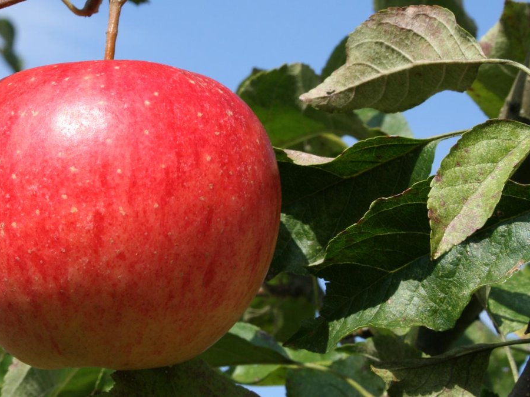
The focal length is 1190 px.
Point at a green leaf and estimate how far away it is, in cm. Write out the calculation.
Position in the image: (400, 62)
Endpoints: (301, 97), (472, 37)
Apparent size = √((472 - 301)² + (97 - 37)²) = 181 px
Actual size ≈ 4.9 cm
Distance from the camera = focal length × actual size / apparent size = 1190 × 4.9 / 181 = 32.2 cm
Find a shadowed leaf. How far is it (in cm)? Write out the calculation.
Position in the image: (340, 192)
Endpoints: (271, 267), (430, 140)
Apparent size = √((430 - 271)² + (267 - 140)²) = 203 px
Actual size ≈ 5.5 cm
Distance from the camera = focal length × actual size / apparent size = 1190 × 5.5 / 203 = 32.2 cm
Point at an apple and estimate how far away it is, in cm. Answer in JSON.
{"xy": [106, 213], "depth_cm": 27.6}
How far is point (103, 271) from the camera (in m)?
0.278
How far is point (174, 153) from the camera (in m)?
0.282
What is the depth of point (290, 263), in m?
0.320
